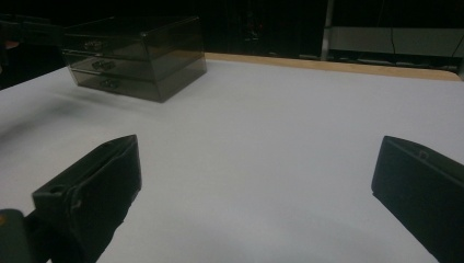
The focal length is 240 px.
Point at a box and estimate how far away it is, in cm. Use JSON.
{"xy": [134, 57], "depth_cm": 34.8}
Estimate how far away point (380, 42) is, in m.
1.468
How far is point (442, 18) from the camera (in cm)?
147.9
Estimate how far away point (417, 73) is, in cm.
40.3
